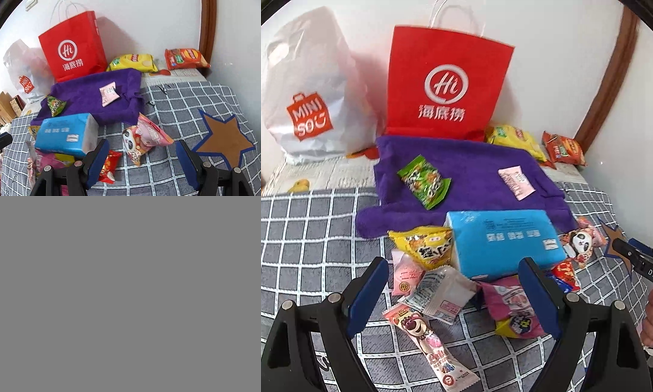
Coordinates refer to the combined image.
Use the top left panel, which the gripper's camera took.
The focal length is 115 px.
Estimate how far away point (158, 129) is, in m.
0.189
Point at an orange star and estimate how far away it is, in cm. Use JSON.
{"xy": [223, 133], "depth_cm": 21.3}
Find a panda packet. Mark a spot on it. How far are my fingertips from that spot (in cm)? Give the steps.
Where the fingertips would meet: pixel (143, 143), depth ≈ 12.9 cm
Panda packet: pixel (142, 142), depth ≈ 18.1 cm
Ahead = object depth - fingertip depth = 18.1 - 12.9 = 5.2 cm
Right of the fingertips ≈ -0.2 cm
Down from the fingertips ≈ 1.3 cm
Straight-line distance = √(ahead² + right² + down²) = √(5.2² + (-0.2)² + 1.3²) = 5.4 cm
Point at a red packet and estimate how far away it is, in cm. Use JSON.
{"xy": [109, 165], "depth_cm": 17.6}
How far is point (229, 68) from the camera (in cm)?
34.3
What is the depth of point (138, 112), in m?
0.242
